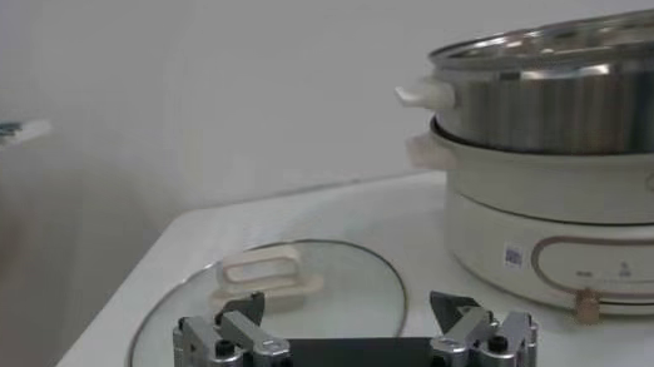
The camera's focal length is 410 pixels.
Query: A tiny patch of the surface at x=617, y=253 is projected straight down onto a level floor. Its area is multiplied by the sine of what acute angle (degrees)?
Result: 4°
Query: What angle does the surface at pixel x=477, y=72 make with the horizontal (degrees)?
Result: 90°
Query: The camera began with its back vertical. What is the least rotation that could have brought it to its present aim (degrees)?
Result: 20°
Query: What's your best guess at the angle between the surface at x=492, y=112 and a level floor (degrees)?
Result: 86°
